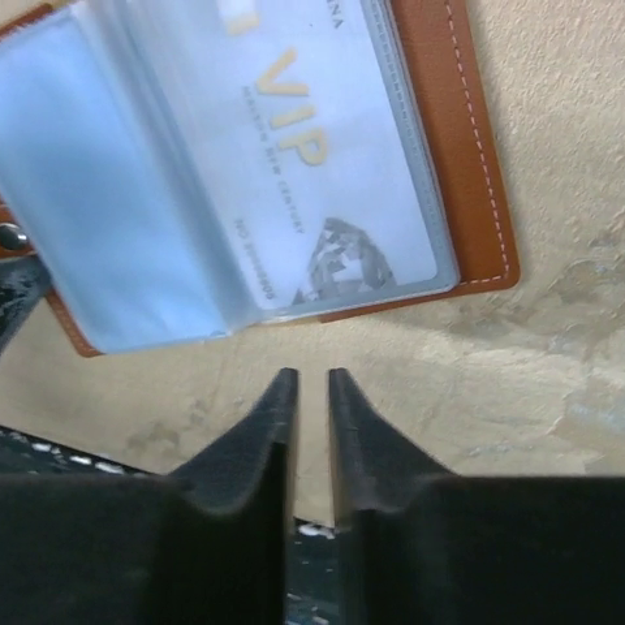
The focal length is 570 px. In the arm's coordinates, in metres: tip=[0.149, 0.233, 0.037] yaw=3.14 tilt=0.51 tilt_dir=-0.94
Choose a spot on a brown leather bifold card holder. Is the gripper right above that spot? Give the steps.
Brown leather bifold card holder: pixel (348, 270)
Where the gripper would land: (344, 327)
Gap right in the picture ≈ 0.004 m
Gap up in the picture ≈ 0.025 m
Picture right, in the arm's axes = (cos(yaw), sin(yaw)) = (cos(3.14), sin(3.14)) = (-1.000, 0.002)
Picture up, in the arm's axes = (-sin(yaw), cos(yaw)) = (-0.002, -1.000)
Move = gap right * picture right + gap up * picture up = 0.004 * (-1.000, 0.002) + 0.025 * (-0.002, -1.000) = (-0.004, -0.025) m
Goal = tip + move = (0.149, 0.233) + (-0.004, -0.025) = (0.145, 0.208) m
Length of the move = sqrt((-0.004)^2 + (-0.025)^2) = 0.025 m
Lined up (within 0.02 m)? 0.025 >= 0.02, so no
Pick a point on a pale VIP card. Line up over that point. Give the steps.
Pale VIP card: pixel (268, 72)
Where the gripper would land: (344, 327)
Gap right in the picture ≈ -0.015 m
Gap up in the picture ≈ 0.073 m
Picture right, in the arm's axes = (cos(yaw), sin(yaw)) = (cos(3.14), sin(3.14)) = (-1.000, 0.002)
Picture up, in the arm's axes = (-sin(yaw), cos(yaw)) = (-0.002, -1.000)
Move = gap right * picture right + gap up * picture up = -0.015 * (-1.000, 0.002) + 0.073 * (-0.002, -1.000) = (0.015, -0.073) m
Goal = tip + move = (0.149, 0.233) + (0.015, -0.073) = (0.164, 0.160) m
Length of the move = sqrt(0.015^2 + (-0.073)^2) = 0.075 m
Lined up to begin with (within 0.02 m)? 0.075 >= 0.02, so no
